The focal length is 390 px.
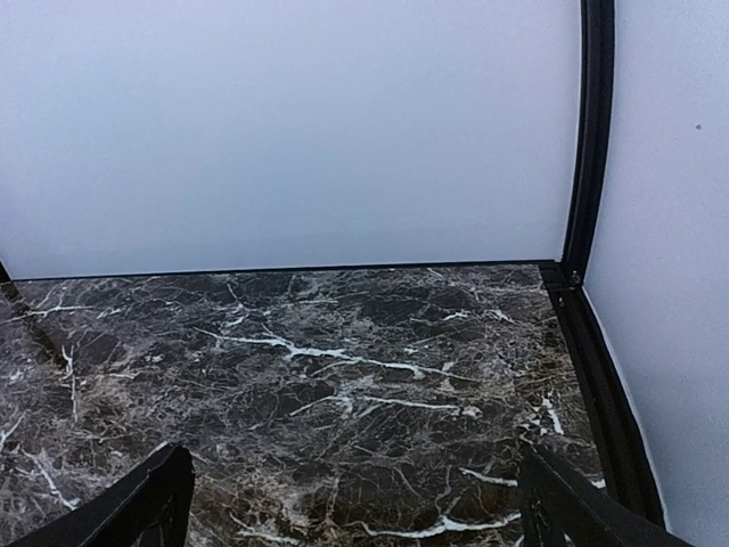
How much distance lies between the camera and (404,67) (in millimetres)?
389

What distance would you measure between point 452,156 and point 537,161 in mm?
106

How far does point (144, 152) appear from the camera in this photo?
1.592ft

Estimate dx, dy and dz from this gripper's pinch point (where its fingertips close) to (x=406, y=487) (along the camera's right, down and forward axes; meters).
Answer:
(0.039, 0.108, 0.168)

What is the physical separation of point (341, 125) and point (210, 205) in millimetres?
221

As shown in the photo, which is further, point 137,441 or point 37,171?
point 37,171

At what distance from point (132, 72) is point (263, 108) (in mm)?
202

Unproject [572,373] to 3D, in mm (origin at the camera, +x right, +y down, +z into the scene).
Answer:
(205, 92, 319)

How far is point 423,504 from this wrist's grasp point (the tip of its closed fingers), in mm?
200

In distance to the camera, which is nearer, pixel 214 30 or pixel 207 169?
pixel 214 30

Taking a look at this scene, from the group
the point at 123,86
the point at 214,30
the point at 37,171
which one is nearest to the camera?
the point at 214,30

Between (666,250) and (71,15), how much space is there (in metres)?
0.776

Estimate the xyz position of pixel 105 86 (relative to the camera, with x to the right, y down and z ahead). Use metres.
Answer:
(-0.352, -0.267, 0.431)

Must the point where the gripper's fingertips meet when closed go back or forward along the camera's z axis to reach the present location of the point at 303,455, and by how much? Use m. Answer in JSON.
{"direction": "forward", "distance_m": 0.204}

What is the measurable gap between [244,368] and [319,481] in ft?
0.507

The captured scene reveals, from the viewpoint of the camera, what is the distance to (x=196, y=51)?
15.74 inches

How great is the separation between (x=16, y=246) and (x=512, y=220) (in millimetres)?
971

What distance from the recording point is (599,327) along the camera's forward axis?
41.2cm

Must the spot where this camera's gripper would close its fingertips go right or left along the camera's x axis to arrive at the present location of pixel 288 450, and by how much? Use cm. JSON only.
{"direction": "left", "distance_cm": 5.5}

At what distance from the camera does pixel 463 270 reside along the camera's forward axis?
1.554ft

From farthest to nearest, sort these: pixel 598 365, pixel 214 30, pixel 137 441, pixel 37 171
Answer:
pixel 37 171, pixel 214 30, pixel 598 365, pixel 137 441

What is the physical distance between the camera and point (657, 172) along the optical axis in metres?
0.282

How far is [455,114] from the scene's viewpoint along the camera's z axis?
411 mm

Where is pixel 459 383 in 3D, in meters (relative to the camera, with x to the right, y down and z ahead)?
(0.096, 0.099, 0.337)

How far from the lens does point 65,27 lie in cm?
37.8

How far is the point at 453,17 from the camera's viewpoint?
1.141ft

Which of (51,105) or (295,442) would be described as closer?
(295,442)
